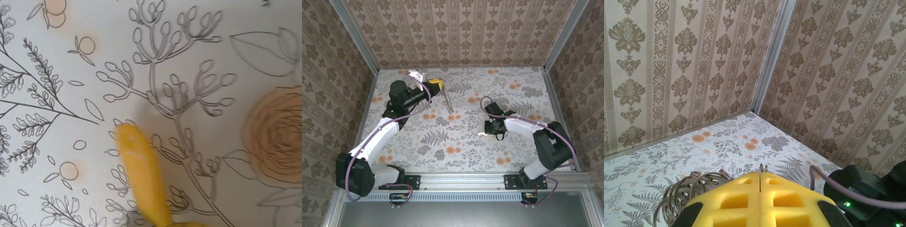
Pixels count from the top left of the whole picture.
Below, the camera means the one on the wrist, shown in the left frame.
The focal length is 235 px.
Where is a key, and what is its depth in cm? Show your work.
Location: (142, 174)
Edges: (128, 180), (160, 169)
Span in the image = sqrt((160 - 128)**2 + (180 - 169)**2) = 34 px
True span ~ 1.5 cm
Depth = focal length * true span / span in the image = 235 * 1.5 / 34 = 10.4 cm
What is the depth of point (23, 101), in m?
0.102
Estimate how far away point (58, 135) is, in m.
0.103
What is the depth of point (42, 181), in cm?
10.9
